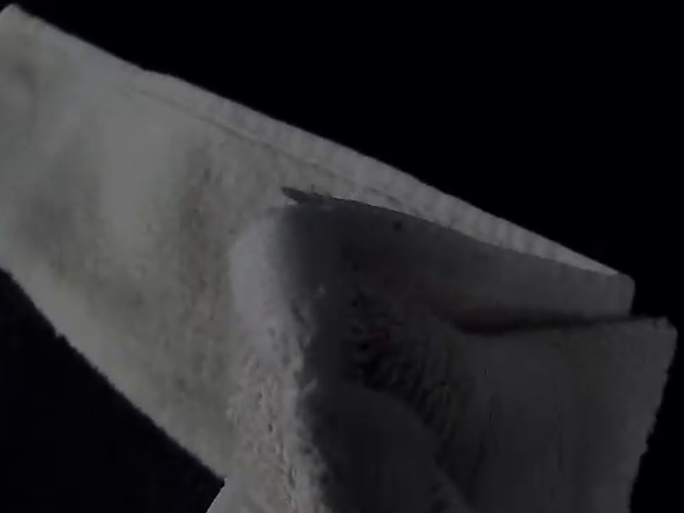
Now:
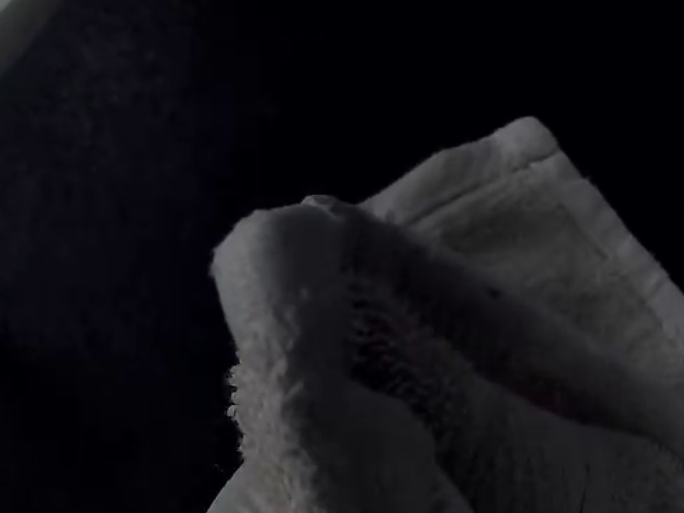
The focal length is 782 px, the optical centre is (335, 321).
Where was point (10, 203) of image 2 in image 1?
out of view
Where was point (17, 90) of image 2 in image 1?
out of view
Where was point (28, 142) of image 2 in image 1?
out of view
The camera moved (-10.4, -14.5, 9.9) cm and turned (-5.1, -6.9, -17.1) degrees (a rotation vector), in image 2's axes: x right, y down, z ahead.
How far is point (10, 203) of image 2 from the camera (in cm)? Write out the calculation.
Same point in image 1: out of view, so can't triangulate
Depth by eye ≈ 33.1 cm
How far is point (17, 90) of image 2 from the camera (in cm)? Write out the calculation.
Same point in image 1: out of view, so can't triangulate
Depth by eye ≈ 35.4 cm
